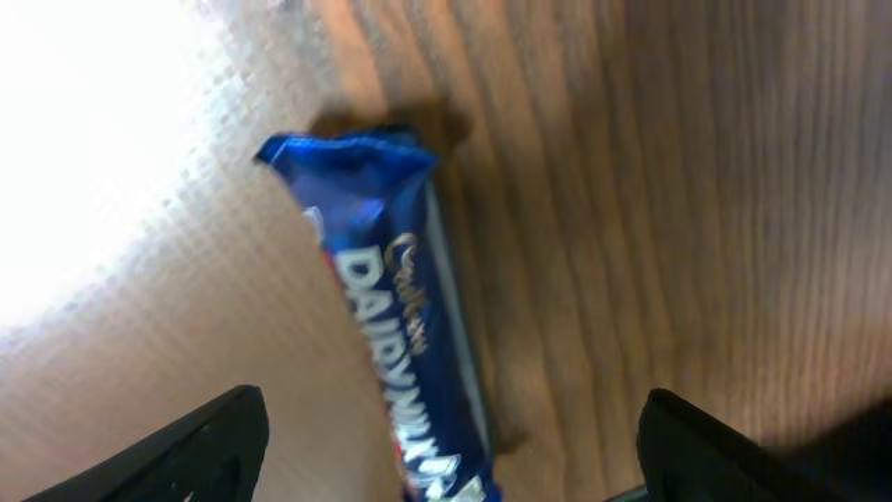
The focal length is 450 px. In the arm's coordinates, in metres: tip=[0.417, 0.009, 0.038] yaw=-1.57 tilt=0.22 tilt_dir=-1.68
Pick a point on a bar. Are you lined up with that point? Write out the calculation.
Bar: pixel (397, 335)
Where the gripper would land: (427, 351)
Error right in the image ≈ -0.007 m
Error up in the image ≈ 0.007 m
Image right, in the arm's axes = (cos(yaw), sin(yaw)) = (cos(-1.57), sin(-1.57)) = (0.001, -1.000)
Image up, in the arm's axes = (-sin(yaw), cos(yaw)) = (1.000, 0.001)
Move = error right * image right + error up * image up = -0.007 * (0.001, -1.000) + 0.007 * (1.000, 0.001) = (0.007, 0.007) m
New position = tip + move = (0.417, 0.009) + (0.007, 0.007) = (0.424, 0.016) m
Distance to move = sqrt(0.007^2 + 0.007^2) = 0.010 m
Lined up (within 0.02 m)? 0.010 < 0.02, so yes
